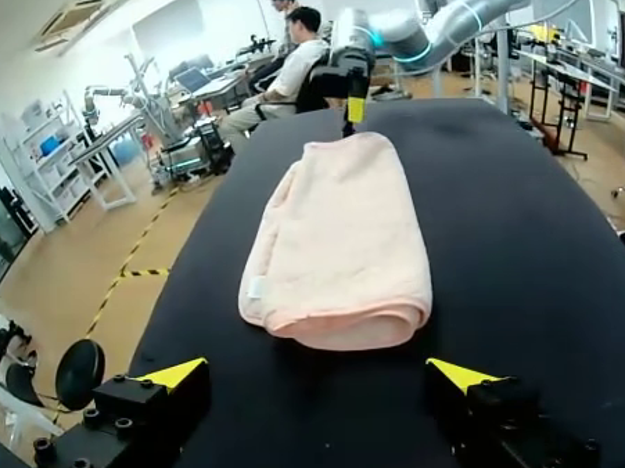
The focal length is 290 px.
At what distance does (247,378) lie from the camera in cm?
25.3

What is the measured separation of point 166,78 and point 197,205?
5.511 ft

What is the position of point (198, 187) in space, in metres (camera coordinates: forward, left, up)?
(2.239, 0.917, 0.385)

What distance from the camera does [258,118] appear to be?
71.02 inches

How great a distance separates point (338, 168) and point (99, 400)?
1.373 feet

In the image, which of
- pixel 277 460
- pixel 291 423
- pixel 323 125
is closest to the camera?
pixel 277 460

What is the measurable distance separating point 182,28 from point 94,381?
4.574 meters

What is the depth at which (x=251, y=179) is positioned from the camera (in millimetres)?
556

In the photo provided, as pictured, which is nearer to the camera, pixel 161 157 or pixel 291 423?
pixel 291 423

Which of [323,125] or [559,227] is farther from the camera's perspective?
[323,125]

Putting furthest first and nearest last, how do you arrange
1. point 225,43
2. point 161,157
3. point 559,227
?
point 225,43 > point 161,157 > point 559,227

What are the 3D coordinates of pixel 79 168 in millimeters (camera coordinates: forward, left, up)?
(2226, 2341, 712)

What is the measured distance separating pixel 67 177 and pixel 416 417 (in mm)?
4156

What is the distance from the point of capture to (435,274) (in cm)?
29.8

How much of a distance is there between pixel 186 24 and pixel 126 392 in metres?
4.854

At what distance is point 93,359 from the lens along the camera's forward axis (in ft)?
2.485

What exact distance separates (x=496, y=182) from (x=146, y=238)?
2.095 m

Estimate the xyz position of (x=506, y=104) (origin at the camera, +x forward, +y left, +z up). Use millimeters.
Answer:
(1855, -1580, 1094)

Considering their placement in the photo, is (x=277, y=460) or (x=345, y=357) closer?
(x=277, y=460)

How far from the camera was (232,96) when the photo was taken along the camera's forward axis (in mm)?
2554

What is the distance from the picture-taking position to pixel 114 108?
2.617 metres

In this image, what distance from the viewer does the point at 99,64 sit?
273.5 centimetres

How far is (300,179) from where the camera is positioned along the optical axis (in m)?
0.439
